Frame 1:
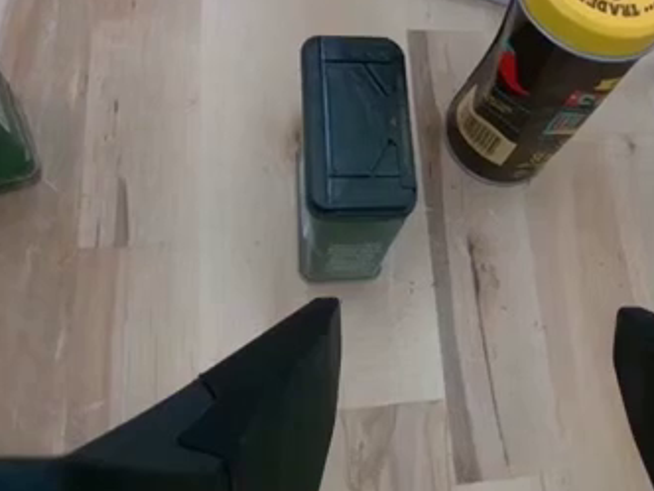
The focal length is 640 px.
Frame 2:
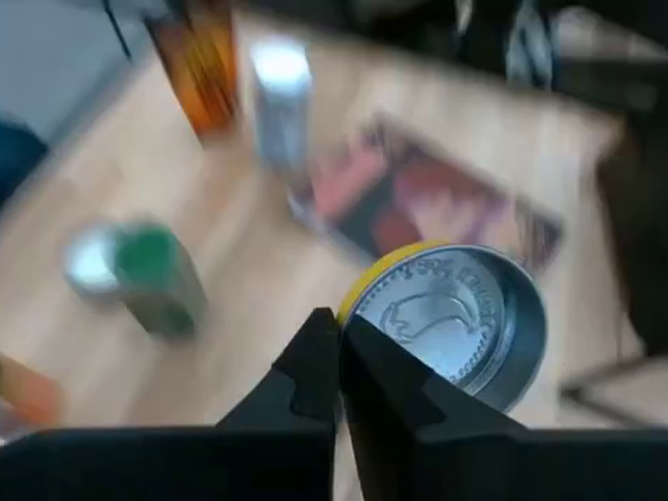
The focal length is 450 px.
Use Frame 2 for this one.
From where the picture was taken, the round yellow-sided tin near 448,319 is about 13 cm away.
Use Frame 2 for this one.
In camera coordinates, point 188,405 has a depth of 33 cm.
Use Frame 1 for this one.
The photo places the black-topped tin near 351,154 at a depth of 18 cm.
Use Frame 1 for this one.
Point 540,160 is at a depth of 25 cm.
